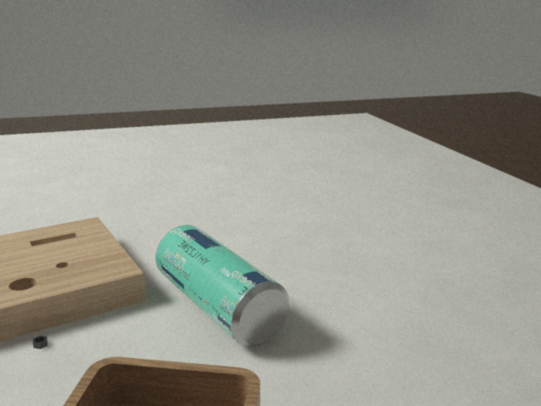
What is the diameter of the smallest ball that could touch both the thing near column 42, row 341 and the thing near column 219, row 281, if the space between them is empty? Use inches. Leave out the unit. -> 4.2
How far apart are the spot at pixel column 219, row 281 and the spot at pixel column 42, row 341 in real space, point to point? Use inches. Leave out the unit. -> 5.5
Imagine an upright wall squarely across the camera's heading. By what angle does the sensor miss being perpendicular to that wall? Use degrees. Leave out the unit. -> 69
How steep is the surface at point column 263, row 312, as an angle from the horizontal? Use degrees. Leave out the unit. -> 90
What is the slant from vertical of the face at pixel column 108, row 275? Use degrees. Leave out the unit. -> 90
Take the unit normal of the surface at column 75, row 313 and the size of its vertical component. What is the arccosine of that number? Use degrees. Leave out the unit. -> 90
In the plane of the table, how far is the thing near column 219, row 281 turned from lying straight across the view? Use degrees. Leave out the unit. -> 54
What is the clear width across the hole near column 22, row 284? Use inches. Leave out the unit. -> 0.8
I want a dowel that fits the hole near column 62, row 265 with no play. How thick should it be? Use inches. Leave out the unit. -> 0.4
